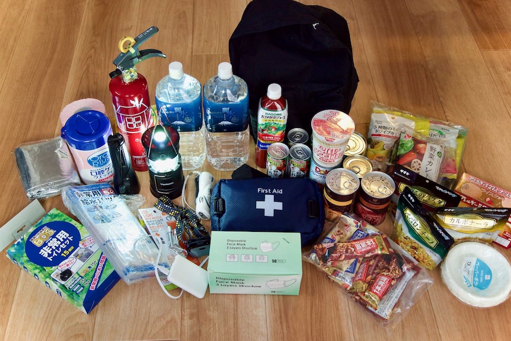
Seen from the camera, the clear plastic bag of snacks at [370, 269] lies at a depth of 151 centimetres.
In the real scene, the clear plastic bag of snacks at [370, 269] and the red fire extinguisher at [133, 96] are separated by 63 centimetres, point to point.
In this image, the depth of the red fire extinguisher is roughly 157 centimetres.
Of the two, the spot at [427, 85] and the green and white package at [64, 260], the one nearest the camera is the green and white package at [64, 260].
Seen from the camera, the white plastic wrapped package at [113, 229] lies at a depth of 154 centimetres.
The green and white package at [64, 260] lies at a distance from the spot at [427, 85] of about 104 centimetres.
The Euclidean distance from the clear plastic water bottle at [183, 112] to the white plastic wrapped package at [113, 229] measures 30 centimetres.
